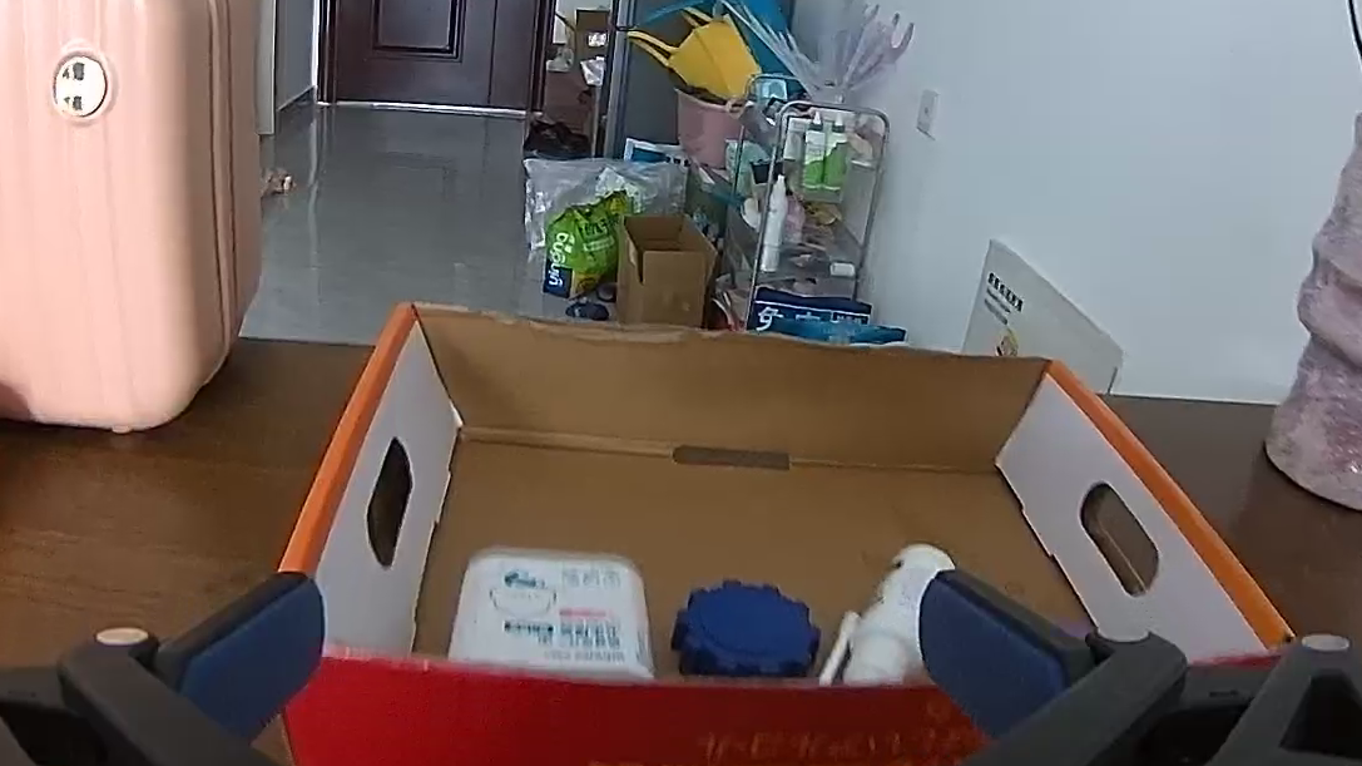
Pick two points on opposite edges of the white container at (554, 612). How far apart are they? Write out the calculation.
True size ≈ 6.0 cm
Edges: (458, 606), (648, 619)
Size in the image = sqrt((648 - 458)^2 + (619 - 606)^2) = 190 px
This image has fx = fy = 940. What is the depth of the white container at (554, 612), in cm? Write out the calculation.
Depth = focal length * true size / size in the image = 940 * 6.0 / 190 = 29.7 cm
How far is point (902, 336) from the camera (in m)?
1.779
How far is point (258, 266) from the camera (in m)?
0.491
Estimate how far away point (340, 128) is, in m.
4.007
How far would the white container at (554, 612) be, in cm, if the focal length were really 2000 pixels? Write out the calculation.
Depth = focal length * true size / size in the image = 2000 * 6.0 / 190 = 63.2 cm
